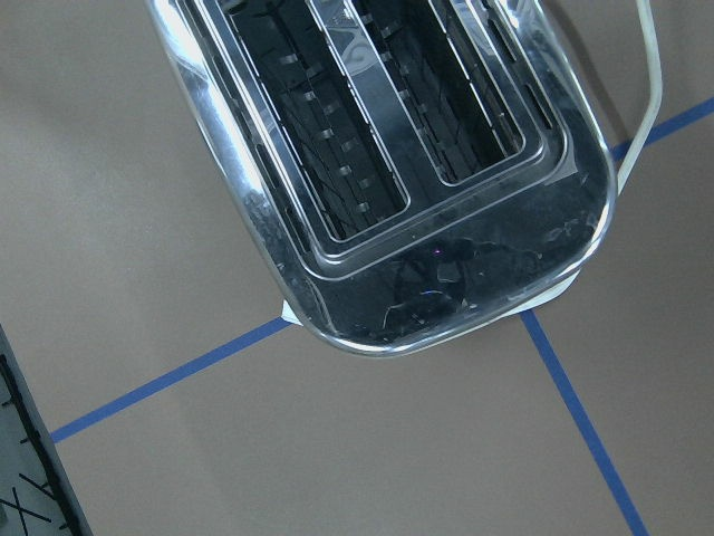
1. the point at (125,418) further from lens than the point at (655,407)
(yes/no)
yes
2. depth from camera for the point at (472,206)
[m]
0.216
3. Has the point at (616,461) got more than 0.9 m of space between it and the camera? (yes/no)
no
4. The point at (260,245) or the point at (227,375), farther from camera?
point at (227,375)
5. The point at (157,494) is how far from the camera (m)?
0.431
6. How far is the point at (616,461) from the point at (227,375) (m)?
0.304
